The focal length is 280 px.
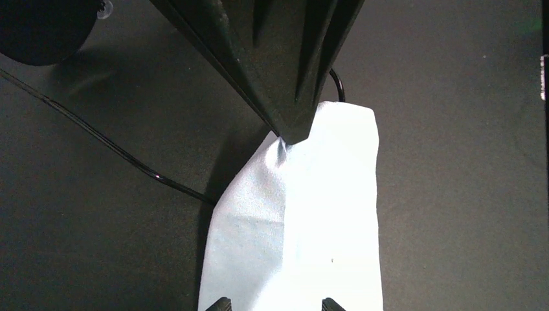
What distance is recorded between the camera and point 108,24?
0.179 meters

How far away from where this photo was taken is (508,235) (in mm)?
179

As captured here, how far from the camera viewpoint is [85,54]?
170 millimetres

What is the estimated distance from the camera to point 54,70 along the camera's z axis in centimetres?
16.4

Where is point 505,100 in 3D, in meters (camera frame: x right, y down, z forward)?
(0.174, -0.043, 0.212)

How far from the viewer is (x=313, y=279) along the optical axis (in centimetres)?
15.1

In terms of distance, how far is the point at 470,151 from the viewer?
194 mm

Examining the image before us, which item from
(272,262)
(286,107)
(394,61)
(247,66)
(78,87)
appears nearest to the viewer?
(247,66)

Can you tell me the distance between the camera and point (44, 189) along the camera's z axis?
0.145 metres

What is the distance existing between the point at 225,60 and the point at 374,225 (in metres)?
0.132

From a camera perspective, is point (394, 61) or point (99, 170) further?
point (394, 61)

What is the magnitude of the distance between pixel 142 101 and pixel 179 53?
4.0 cm

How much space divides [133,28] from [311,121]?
5.46 inches

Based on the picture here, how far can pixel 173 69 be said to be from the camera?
177mm

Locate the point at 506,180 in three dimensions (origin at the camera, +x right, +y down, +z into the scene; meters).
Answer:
(0.158, 0.016, 0.191)

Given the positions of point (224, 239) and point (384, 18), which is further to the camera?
point (384, 18)

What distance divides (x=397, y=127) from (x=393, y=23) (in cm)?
8.9

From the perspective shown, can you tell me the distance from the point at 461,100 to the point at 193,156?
0.634ft

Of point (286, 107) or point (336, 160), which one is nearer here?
point (286, 107)

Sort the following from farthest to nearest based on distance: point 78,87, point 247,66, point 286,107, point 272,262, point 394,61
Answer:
point 394,61 → point 78,87 → point 272,262 → point 286,107 → point 247,66

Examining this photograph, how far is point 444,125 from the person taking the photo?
197 mm

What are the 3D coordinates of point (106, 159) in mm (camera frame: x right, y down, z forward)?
(-94, 1, 155)

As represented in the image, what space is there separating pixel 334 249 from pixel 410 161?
0.079 metres
